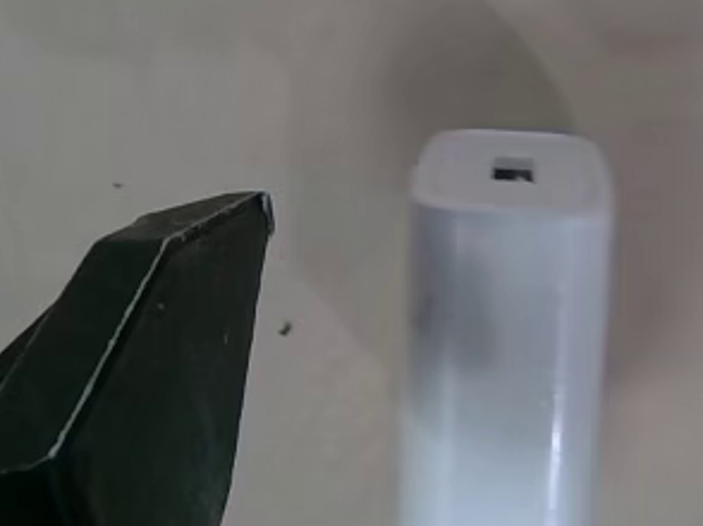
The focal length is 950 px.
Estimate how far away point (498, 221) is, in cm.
10.0
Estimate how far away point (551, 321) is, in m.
0.102
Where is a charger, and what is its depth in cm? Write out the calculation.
Location: (508, 378)
Opposite edges: (408, 357), (603, 365)
Apparent size = sqrt((603 - 408)^2 + (365 - 357)^2) = 195 px
Real size ≈ 2.2 cm
Distance = focal length * real size / apparent size = 950 * 2.2 / 195 = 10.7 cm
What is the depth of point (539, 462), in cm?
10.5
